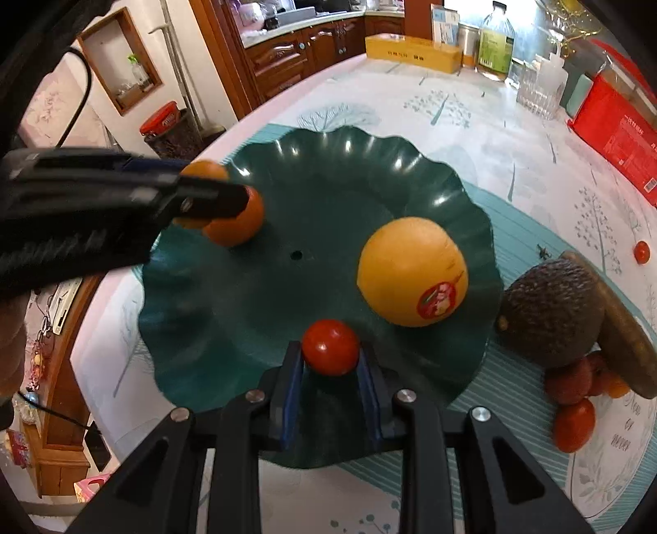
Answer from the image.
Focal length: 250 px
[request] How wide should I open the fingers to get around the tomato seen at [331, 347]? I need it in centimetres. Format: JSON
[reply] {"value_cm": 2.7}
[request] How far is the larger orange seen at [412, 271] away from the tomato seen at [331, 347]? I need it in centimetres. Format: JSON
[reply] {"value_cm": 4.8}
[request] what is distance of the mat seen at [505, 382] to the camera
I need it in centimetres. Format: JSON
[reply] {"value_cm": 11.6}
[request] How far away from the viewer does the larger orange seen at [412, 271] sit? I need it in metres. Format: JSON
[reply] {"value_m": 0.100}
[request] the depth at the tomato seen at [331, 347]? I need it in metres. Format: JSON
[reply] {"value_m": 0.110}
